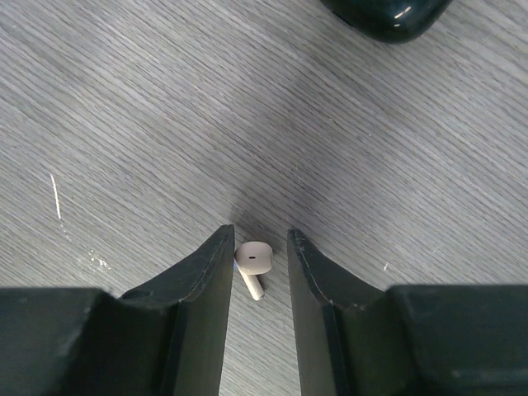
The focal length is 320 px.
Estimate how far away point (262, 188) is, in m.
0.147
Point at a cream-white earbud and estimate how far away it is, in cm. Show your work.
Pixel: (253, 256)
Endpoints: (239, 271), (268, 271)
Apparent span = 268 - 239 = 29 px
True span ≈ 1.4 cm
Depth = focal length × true span / apparent span = 320 × 1.4 / 29 = 15.4 cm
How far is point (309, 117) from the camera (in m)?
0.136
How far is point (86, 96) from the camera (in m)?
0.149
